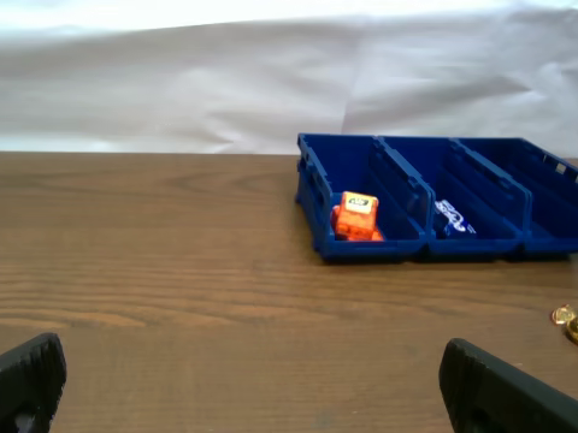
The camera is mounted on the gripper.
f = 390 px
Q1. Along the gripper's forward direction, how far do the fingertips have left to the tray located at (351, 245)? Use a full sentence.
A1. The fingertips would draw even with the tray located at (351, 245) after a forward move of 0.254 metres.

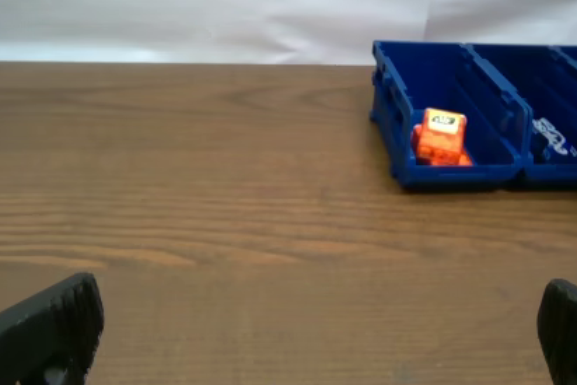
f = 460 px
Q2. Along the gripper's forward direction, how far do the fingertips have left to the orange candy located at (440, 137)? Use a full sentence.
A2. The fingertips would draw even with the orange candy located at (440, 137) after a forward move of 0.284 metres.

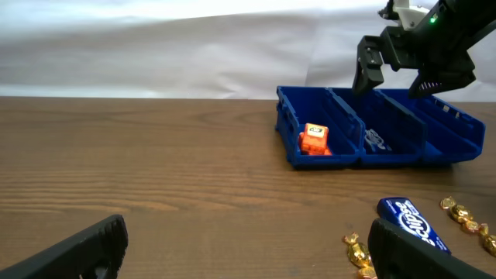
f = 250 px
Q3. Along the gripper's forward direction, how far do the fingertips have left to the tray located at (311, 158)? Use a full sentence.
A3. The fingertips would draw even with the tray located at (311, 158) after a forward move of 0.255 metres.

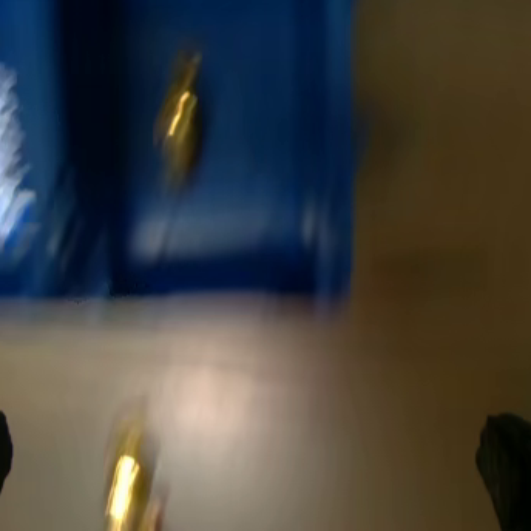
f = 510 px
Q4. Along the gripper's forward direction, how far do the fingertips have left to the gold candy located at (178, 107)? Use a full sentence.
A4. The fingertips would draw even with the gold candy located at (178, 107) after a forward move of 0.162 metres.

